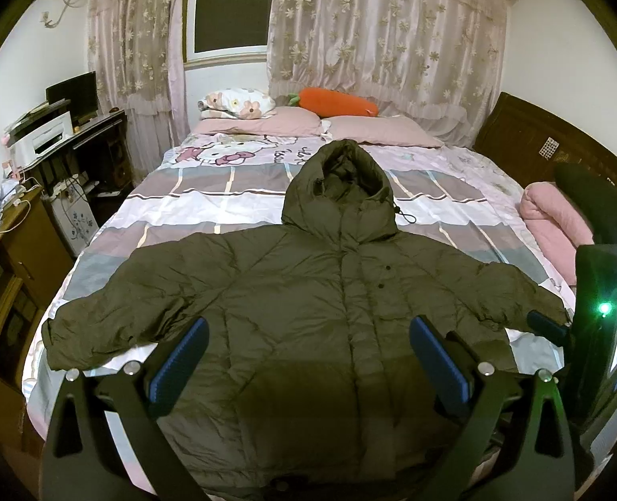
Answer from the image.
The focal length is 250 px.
Between the surface at (471, 85) and the surface at (128, 227), the one that lies farther from the camera is the surface at (471, 85).
From where the picture was taken, the surface at (134, 270) is about 0.34 metres away.
In camera coordinates, the surface at (260, 243) has a depth of 0.46 metres.
The camera sees the surface at (345, 114) at a depth of 1.19 metres.
The vector from the surface at (134, 270) to the surface at (128, 227) has a length of 0.27 metres.
